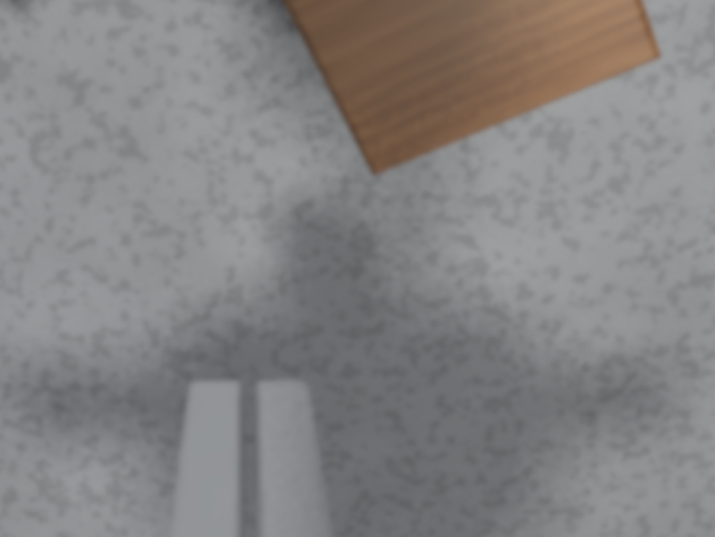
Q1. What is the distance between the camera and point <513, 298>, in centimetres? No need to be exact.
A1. 29 centimetres

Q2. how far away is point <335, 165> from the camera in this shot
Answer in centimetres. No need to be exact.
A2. 26 centimetres

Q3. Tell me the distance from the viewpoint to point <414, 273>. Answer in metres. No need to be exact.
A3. 0.28 metres

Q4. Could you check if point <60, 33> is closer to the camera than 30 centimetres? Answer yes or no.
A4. yes

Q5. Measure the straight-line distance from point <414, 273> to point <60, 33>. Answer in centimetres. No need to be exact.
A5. 10 centimetres

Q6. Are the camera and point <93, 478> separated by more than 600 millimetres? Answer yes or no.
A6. no

